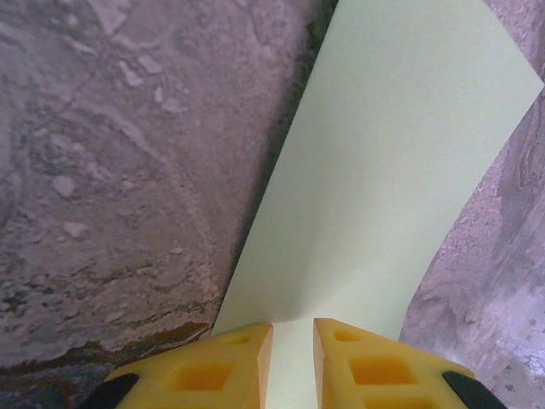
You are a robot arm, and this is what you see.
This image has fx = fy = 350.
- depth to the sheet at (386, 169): 0.09 m
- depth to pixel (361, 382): 0.07 m
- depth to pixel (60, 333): 0.06 m
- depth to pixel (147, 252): 0.06 m
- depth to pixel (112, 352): 0.06 m
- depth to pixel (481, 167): 0.13 m
